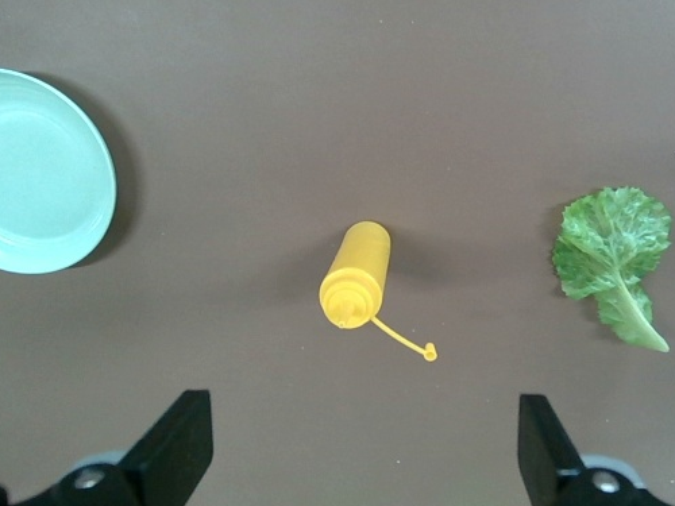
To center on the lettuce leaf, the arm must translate right.
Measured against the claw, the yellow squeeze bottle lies left.
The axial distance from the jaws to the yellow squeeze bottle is 218 millimetres.
